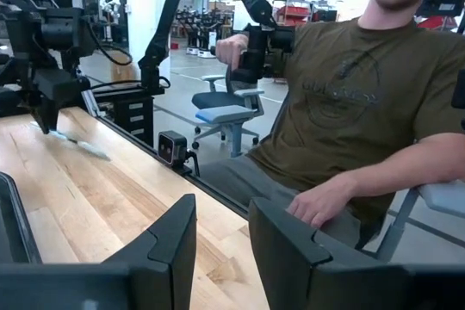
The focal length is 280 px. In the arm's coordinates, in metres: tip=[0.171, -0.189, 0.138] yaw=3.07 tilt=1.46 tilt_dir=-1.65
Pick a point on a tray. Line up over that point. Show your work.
Tray: at (1, 244)
Where the gripper would land: below the picture
Offset right in the picture ≈ -0.218 m
Offset up in the picture ≈ 0.140 m
Picture right, in the arm's axes = (cos(yaw), sin(yaw)) = (cos(3.07), sin(3.07)) = (-0.997, 0.072)
Picture up, in the arm's axes = (-sin(yaw), cos(yaw)) = (-0.072, -0.997)
Move = offset right × picture right + offset up × picture up = -0.218 × (-0.997, 0.072) + 0.140 × (-0.072, -0.997) = (0.207, -0.155) m
Goal = tip + move = (0.171, -0.189) + (0.207, -0.155) = (0.378, -0.344) m
Length of the move = √(0.207² + (-0.155)²) = 0.259 m
Lined up to begin with (within 0.02 m)? 0.259 ≥ 0.02, so no
